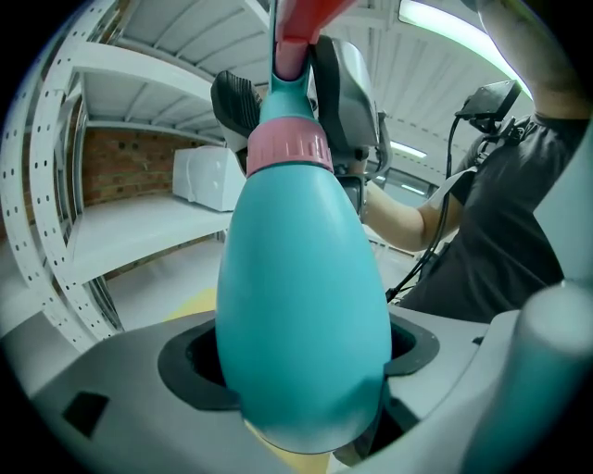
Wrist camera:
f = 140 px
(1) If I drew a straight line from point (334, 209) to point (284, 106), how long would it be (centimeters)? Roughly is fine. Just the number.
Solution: 8
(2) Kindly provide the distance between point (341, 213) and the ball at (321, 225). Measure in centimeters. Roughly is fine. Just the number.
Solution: no ball visible
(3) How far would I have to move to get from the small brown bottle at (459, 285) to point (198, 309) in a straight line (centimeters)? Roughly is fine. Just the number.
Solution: not in this picture
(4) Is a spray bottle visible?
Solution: yes
